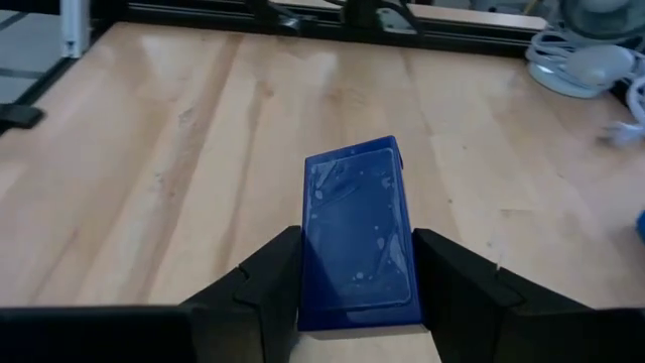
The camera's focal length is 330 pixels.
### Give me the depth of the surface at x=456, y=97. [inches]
16.6 inches.

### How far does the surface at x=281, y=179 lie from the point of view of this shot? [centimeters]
About 30.0 centimeters.

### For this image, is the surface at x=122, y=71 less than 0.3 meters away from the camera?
no

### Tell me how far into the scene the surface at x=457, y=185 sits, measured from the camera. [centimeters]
Roughly 31.7 centimeters.

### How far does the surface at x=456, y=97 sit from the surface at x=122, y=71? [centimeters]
Estimated: 41.7 centimeters.

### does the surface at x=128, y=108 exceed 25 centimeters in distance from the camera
yes

